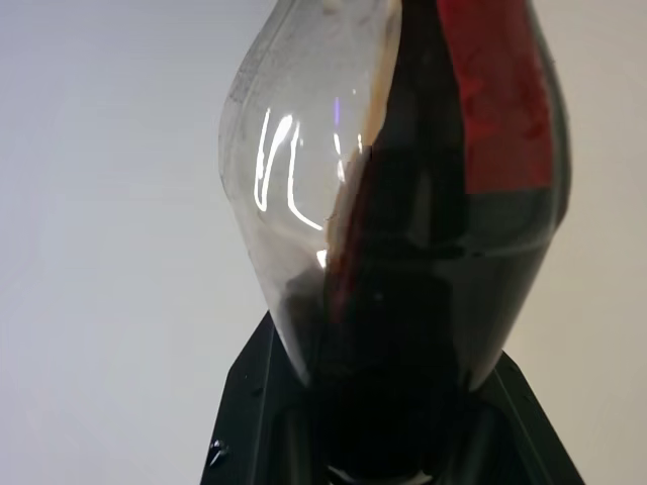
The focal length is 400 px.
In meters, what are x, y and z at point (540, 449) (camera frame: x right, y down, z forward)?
(0.033, 0.031, 0.060)

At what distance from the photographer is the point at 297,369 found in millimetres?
67

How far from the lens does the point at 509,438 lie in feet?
0.206

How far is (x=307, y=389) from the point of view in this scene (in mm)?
65

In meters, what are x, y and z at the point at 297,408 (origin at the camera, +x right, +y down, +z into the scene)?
(-0.004, 0.026, 0.063)

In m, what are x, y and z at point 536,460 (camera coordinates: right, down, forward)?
(0.031, 0.032, 0.059)

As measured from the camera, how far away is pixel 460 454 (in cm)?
6.7

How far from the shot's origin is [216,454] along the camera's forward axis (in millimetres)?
56

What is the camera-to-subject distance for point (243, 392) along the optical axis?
0.064 metres

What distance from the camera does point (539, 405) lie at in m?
0.068

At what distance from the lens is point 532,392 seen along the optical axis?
0.070m

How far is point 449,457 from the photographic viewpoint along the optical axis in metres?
0.068
